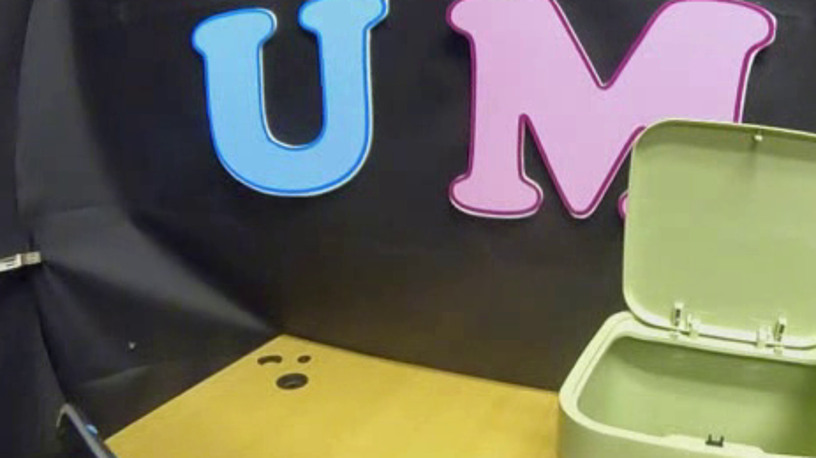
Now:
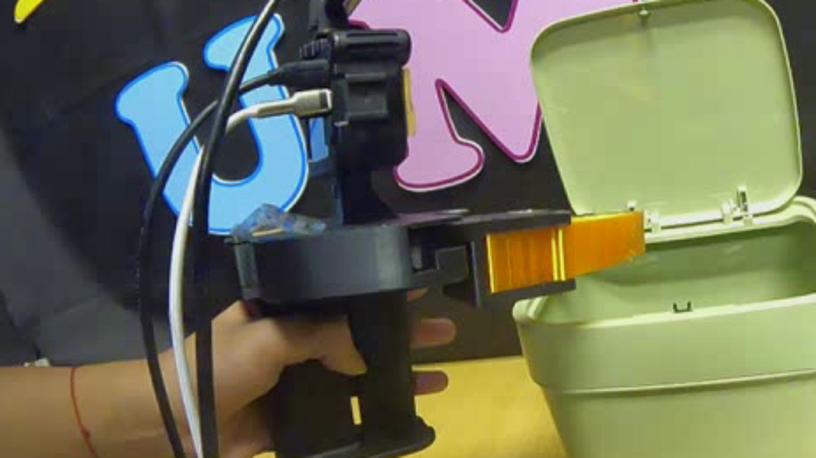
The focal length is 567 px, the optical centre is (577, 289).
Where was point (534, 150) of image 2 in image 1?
[593, 212]
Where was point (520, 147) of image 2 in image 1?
[581, 203]
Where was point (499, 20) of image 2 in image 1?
[603, 76]
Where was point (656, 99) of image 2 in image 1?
[736, 218]
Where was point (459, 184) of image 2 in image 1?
[510, 218]
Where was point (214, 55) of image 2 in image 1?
[309, 16]
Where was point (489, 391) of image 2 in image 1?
[474, 412]
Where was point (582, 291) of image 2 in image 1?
[608, 372]
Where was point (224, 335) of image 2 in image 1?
moved
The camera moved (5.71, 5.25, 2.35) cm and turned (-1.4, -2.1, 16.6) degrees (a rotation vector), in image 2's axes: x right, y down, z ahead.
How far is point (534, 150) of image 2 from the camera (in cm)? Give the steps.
In image 1: (593, 212)
Lens distortion: too large to triangulate
Estimated depth ≈ 61.3 cm
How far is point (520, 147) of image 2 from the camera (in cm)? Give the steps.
In image 1: (581, 203)
Lens distortion: too large to triangulate
Estimated depth ≈ 61.2 cm
